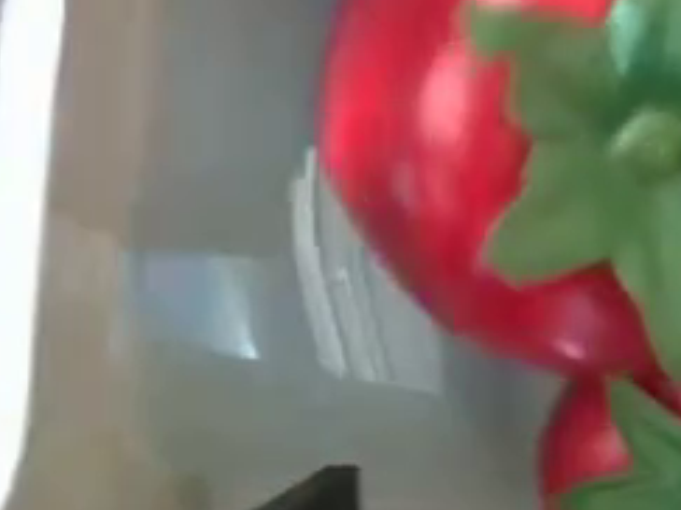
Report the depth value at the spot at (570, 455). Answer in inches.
4.7 in from the camera.
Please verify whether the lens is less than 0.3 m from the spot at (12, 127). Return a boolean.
true
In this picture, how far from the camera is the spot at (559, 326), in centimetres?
That's 10.3 cm.
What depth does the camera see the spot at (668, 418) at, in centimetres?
10.7 cm or so.
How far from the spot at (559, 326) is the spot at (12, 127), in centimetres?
Close to 9.1 cm.
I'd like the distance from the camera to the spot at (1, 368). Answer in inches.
Close to 6.4 in.
